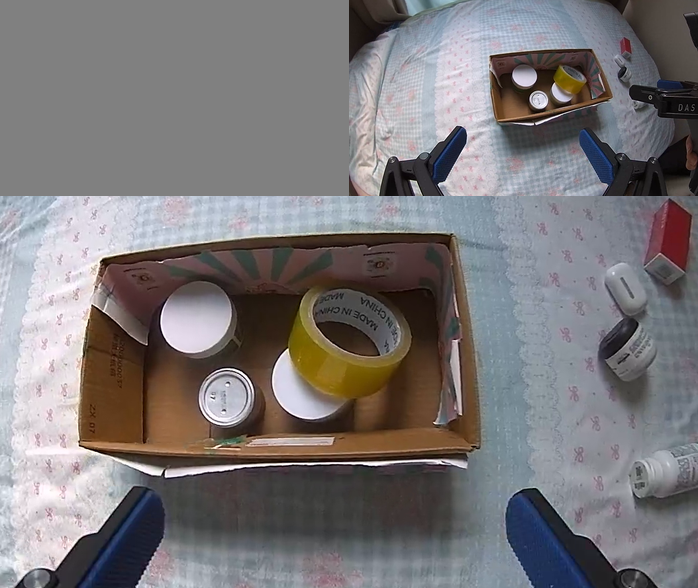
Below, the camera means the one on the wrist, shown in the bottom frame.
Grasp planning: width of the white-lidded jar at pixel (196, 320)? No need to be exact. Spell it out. Seventy millimetres
